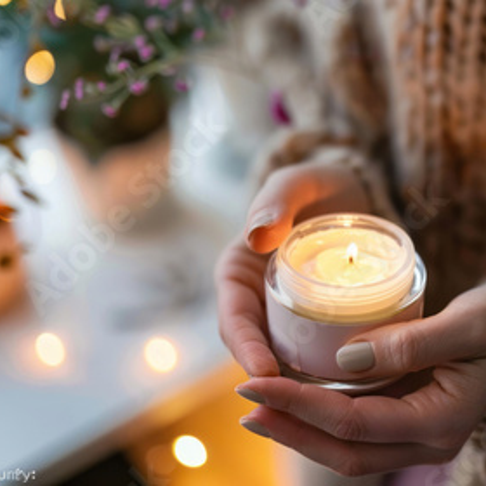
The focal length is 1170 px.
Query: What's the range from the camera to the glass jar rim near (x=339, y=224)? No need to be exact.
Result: It's 524 mm away.
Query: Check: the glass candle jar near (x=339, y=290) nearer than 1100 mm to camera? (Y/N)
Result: Y
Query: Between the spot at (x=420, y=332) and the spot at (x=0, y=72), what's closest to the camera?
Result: Looks like the spot at (x=420, y=332).
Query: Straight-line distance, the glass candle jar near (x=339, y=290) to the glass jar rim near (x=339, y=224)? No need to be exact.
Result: The distance is about 57 mm.
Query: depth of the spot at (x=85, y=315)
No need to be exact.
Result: Close to 681 mm.
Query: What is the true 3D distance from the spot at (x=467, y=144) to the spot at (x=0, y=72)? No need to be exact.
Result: roughly 255 mm
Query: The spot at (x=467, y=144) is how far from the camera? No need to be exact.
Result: It's 663 mm away.
